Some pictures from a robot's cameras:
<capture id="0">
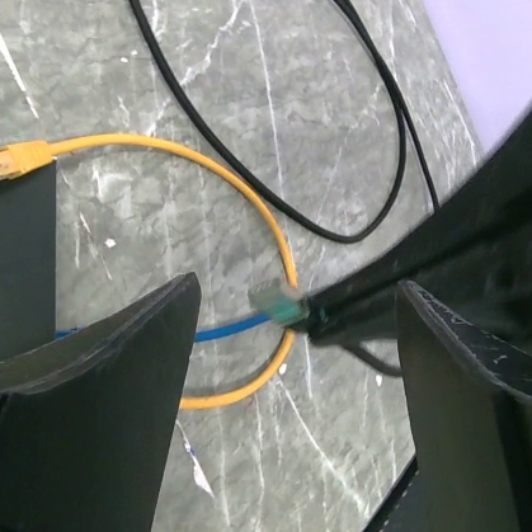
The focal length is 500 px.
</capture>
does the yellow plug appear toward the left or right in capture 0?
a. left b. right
a.
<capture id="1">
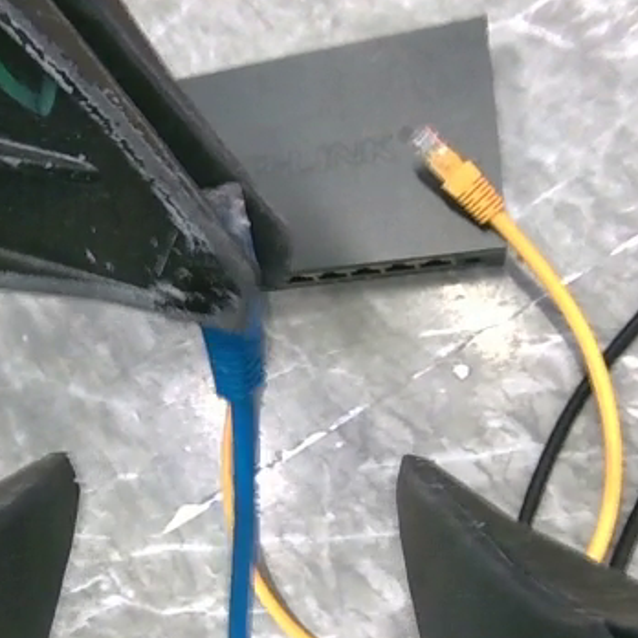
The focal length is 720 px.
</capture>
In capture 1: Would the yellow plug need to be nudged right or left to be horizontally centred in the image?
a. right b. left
b.
